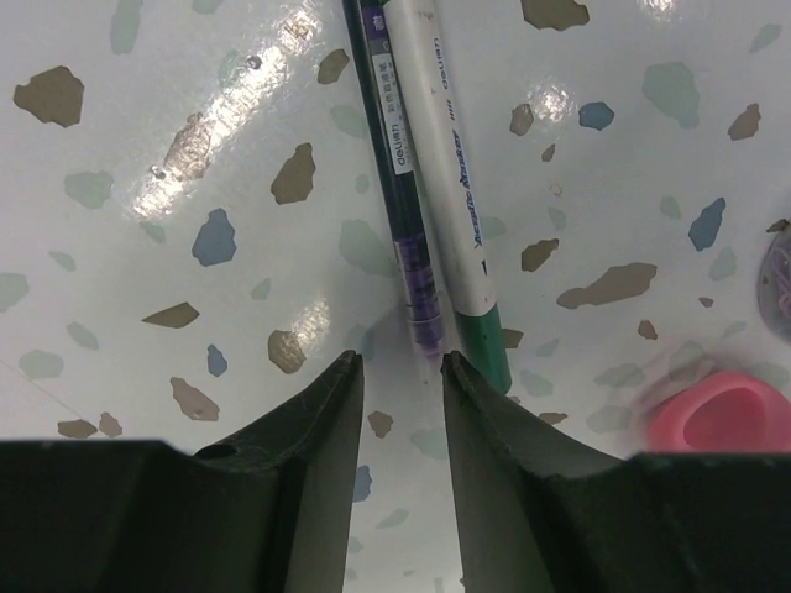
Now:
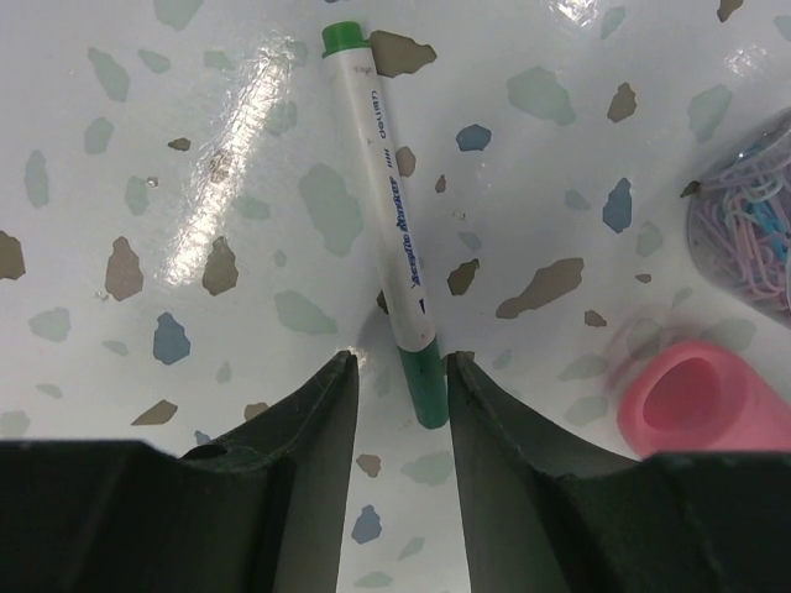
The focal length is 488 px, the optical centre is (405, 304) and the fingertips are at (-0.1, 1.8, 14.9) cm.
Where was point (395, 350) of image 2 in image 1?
[450, 309]
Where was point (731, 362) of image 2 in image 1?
[779, 400]
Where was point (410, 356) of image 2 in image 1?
[465, 319]
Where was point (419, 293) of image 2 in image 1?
[481, 254]
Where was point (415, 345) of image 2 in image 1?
[473, 308]
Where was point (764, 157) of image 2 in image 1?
out of view
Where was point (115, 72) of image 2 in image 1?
out of view
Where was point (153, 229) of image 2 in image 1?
[238, 114]
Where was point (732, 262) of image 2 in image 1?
out of view
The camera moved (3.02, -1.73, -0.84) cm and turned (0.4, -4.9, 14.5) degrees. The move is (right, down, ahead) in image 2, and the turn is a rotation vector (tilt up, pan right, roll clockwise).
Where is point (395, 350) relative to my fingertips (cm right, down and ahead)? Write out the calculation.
Match in image 1: (450, 309)
Lens distortion: small
With the camera's turn undone = (450, 309) rotated by (-0.4, 4.9, -14.5) degrees = (492, 296)
Shift in x = 492 - 395 = 97 px
Pixels from centre = 492 - 405 = 87 px
Depth = (focal length * move right - pixels from centre * move ahead) / shift = (488 * 3.02 - 87 * (-0.84)) / 97 = (1473.76 - (-73.08)) / 97 = 1546.84 / 97 = 15.9 cm
Right of the camera = (x - centre x) * depth / focal length = (395 - 405) * 15.9 / 488 = -0.3 cm
Down from the camera = (y - centre y) * depth / focal length = (350 - 304) * 15.9 / 488 = 1.5 cm
From the fingertips = (right, down, depth) - fingertips = (-0.3, 1.5, 15.9) - (-0.1, 1.8, 14.9) = (-0.2, -0.3, 1.0) cm
Is that point where the fingertips would close? maybe
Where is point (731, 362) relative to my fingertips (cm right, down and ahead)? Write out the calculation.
Match in image 1: (779, 400)
Lens distortion: small
With the camera's turn undone = (779, 400) rotated by (-0.4, 4.9, -14.5) degrees = (864, 301)
Shift in x = 864 - 731 = 133 px
Pixels from centre = 864 - 405 = 459 px
Depth = (focal length * move right - pixels from centre * move ahead) / shift = (488 * 3.02 - 459 * (-0.84)) / 133 = (1473.76 - (-385.56)) / 133 = 1859.32 / 133 = 14.0 cm
Right of the camera: about 9.5 cm
Down from the camera: about 1.7 cm
From the fingertips = (right, down, depth) - fingertips = (9.5, 1.7, 14.0) - (-0.1, 1.8, 14.9) = (9.6, -0.1, -0.9) cm
Is that point where the fingertips would close? no
